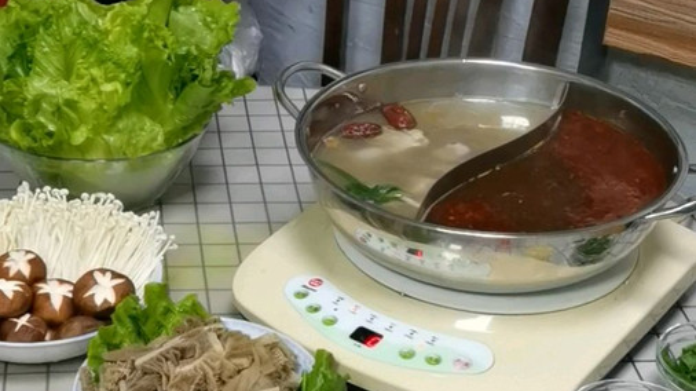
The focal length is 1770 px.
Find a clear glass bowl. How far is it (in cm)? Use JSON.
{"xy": [105, 172], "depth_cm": 157.3}
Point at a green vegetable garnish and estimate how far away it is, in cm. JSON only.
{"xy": [96, 70], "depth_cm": 154.6}
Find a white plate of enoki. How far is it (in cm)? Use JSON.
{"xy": [52, 241], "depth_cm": 151.0}
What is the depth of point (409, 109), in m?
1.54
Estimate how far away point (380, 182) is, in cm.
145.1
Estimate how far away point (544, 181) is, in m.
1.45
